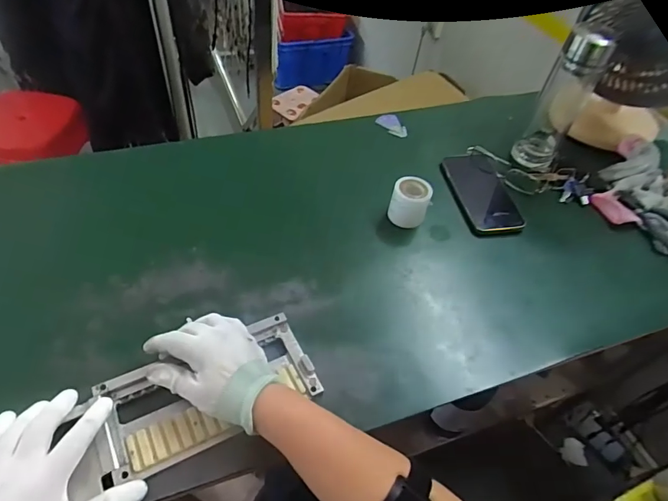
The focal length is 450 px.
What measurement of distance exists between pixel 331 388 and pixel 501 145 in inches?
21.51

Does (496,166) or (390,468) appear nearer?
(390,468)

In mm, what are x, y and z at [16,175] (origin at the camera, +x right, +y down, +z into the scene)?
(-439, -104, 603)

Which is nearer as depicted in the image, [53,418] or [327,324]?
[53,418]

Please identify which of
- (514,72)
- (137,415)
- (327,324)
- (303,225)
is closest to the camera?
(137,415)

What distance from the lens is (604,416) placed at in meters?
1.154

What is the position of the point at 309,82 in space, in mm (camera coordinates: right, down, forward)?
(-127, -848, 2284)

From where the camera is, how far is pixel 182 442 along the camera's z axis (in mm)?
402

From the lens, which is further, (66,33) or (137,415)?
(66,33)

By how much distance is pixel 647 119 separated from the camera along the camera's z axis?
757mm

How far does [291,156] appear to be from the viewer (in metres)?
0.716

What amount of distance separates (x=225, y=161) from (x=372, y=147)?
23.7 centimetres

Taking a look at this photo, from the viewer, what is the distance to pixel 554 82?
67.1 cm

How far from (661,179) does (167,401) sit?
2.534ft

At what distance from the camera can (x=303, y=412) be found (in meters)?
0.388

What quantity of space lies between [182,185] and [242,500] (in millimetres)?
525

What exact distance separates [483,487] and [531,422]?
24.9cm

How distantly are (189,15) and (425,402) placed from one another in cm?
87.5

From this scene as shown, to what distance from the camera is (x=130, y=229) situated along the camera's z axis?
0.669 meters

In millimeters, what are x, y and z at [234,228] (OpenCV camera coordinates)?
(-158, -35, 704)

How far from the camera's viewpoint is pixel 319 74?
2265 mm

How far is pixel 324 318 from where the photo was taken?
0.514 metres

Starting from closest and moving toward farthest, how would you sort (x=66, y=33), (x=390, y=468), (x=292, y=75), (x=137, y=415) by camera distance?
(x=390, y=468), (x=137, y=415), (x=66, y=33), (x=292, y=75)
